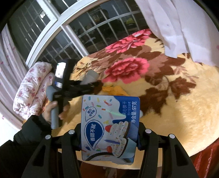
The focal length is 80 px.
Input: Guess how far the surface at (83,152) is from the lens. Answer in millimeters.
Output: 68 mm
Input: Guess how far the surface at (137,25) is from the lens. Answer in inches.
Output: 19.9 in
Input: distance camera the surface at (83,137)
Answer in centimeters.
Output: 7.0 cm
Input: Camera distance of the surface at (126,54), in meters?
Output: 0.420 m
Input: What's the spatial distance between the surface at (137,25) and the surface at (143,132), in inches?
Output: 31.0 in
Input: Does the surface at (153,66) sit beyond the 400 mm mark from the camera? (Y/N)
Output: N
